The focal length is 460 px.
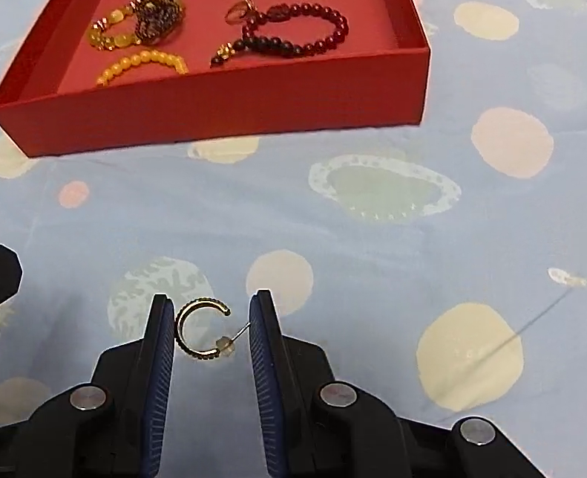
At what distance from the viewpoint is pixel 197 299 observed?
202mm

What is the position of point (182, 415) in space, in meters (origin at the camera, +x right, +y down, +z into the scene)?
(-0.044, 0.074, 0.178)

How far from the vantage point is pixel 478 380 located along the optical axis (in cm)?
17.1

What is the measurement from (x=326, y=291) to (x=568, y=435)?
0.13m

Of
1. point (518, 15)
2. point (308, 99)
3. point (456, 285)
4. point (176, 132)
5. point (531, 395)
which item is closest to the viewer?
point (531, 395)

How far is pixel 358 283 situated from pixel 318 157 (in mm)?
70

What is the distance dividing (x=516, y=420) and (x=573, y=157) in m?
0.14

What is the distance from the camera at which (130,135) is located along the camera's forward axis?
23.9 centimetres

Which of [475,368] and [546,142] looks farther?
[546,142]

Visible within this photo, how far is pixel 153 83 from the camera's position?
203 mm

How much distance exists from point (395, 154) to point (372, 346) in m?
0.10

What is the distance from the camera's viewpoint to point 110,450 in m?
0.07

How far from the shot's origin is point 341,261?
0.20 meters

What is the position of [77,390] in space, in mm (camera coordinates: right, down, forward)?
(-38, 29, 74)

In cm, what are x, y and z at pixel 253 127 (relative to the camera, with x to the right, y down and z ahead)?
(-2.0, -5.8, 23.5)

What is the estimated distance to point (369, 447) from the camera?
69 mm

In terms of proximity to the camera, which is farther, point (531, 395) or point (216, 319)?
point (216, 319)

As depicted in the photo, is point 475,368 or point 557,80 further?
point 557,80

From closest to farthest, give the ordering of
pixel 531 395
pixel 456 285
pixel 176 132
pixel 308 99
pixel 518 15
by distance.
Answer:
1. pixel 531 395
2. pixel 456 285
3. pixel 308 99
4. pixel 176 132
5. pixel 518 15

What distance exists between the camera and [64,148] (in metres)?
0.25

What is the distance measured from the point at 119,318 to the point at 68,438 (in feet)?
0.48

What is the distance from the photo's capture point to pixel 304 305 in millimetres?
196

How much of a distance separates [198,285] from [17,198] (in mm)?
136
